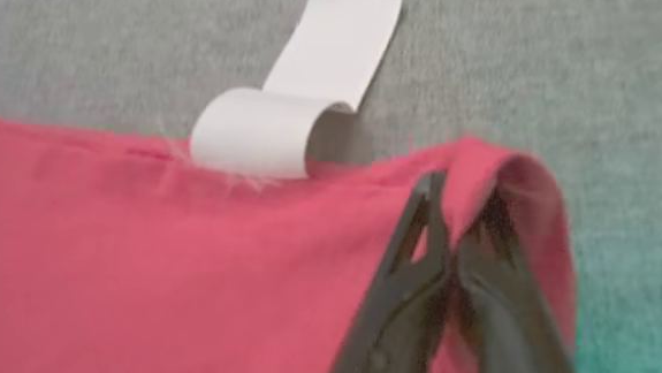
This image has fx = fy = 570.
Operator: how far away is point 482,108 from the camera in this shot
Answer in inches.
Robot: The z-distance from the camera to point 482,108 is 4.6 in.
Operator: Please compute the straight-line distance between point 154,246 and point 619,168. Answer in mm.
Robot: Taking depth into account, point 154,246 and point 619,168 are 95 mm apart.
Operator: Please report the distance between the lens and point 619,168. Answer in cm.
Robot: From the viewpoint of this photo, point 619,168 is 10.1 cm away.
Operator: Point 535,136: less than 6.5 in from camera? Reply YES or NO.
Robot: YES.
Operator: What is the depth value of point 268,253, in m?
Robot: Seen from the camera, point 268,253 lies at a depth of 0.115 m.
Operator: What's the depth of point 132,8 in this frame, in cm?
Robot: From the viewpoint of this photo, point 132,8 is 16.5 cm away.
